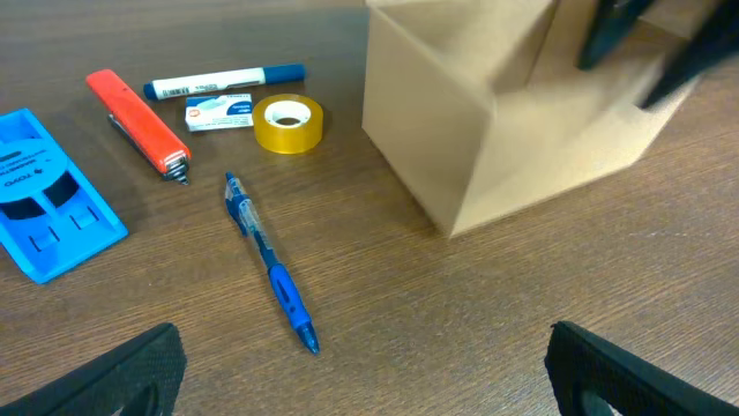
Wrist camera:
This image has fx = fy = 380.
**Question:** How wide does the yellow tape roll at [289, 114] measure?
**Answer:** about 5.3cm

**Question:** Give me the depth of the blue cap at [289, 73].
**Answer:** about 34.9cm

